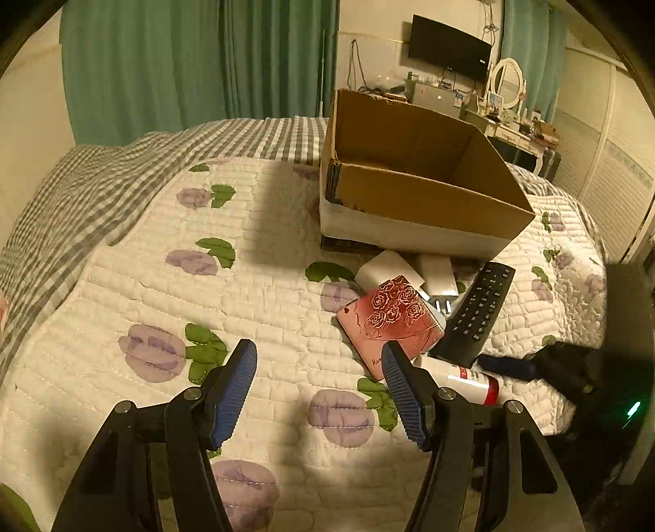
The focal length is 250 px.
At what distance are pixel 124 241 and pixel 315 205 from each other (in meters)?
0.218

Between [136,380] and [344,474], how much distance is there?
141 millimetres

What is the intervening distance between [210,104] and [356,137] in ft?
5.896

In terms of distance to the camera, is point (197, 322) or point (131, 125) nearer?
point (197, 322)

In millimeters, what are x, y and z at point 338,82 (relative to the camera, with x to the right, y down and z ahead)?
(104, -1509, 1667)

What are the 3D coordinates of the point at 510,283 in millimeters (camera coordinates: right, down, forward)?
(204, 16, 227)

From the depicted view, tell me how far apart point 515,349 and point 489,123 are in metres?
1.956

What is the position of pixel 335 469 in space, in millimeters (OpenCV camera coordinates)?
(7, 124, 117)

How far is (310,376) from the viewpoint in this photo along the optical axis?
0.544 ft

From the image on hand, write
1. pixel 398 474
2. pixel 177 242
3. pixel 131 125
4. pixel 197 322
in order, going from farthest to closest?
pixel 131 125
pixel 177 242
pixel 197 322
pixel 398 474

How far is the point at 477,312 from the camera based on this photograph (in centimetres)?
21.2

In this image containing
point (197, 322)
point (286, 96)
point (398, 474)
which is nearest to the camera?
point (398, 474)

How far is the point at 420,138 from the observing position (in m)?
0.322

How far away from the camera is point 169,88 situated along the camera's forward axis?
0.921m

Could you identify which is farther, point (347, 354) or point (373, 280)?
point (373, 280)

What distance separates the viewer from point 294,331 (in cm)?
18.9

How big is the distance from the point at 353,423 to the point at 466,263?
22.9 centimetres

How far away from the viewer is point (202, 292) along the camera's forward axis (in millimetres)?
184

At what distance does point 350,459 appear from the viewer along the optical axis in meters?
0.125

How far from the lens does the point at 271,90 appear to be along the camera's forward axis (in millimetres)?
1714

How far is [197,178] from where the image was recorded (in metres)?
0.286

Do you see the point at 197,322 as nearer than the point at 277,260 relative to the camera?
Yes

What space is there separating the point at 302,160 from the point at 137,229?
0.242 metres
